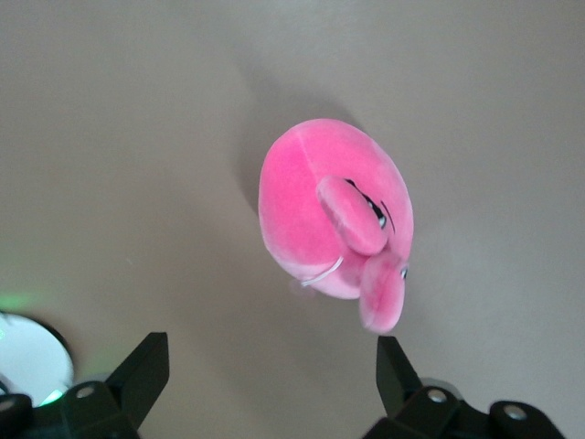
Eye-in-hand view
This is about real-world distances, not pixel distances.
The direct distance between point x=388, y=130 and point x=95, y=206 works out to 369 mm.
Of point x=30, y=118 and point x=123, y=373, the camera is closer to point x=123, y=373.
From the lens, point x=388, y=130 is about 386 mm away.
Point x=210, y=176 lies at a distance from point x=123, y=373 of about 324 mm.
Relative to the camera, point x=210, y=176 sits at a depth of 421 mm.
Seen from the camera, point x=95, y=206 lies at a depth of 448 mm.
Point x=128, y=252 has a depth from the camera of 464 mm.
